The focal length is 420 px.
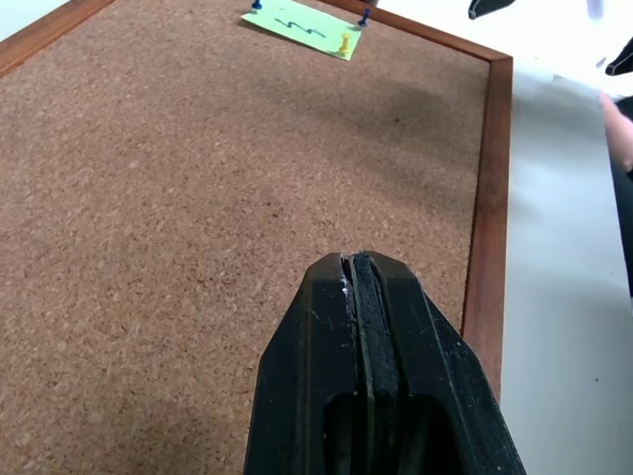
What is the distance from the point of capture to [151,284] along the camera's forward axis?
0.531 ft

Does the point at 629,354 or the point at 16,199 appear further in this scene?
the point at 629,354

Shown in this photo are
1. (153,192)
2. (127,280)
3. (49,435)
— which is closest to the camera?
(49,435)

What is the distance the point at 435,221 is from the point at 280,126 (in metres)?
0.097

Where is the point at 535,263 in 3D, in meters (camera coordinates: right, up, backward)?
(0.115, -0.014, -0.223)

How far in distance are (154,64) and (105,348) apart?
0.172m

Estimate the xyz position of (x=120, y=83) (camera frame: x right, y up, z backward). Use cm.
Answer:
(-10.7, 8.4, -22.8)

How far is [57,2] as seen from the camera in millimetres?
266

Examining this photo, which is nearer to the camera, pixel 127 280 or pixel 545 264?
pixel 127 280

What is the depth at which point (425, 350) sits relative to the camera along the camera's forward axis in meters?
0.063

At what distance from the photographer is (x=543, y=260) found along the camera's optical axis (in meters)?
0.226

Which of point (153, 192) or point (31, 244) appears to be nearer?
point (31, 244)

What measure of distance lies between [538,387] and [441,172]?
0.388 feet

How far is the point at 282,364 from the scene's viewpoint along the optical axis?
64 millimetres

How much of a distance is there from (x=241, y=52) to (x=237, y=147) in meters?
0.088

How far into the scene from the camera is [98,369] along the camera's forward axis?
0.460 ft

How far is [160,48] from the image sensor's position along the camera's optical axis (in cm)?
25.4

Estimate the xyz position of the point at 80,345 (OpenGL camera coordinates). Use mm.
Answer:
(-81, -37, -143)

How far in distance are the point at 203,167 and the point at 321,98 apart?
9.2cm

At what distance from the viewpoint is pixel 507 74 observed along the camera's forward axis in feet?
1.075

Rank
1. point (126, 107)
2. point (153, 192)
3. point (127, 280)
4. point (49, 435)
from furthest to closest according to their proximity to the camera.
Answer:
point (126, 107), point (153, 192), point (127, 280), point (49, 435)

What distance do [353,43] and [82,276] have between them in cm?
24.0

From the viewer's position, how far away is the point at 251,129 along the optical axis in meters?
0.225
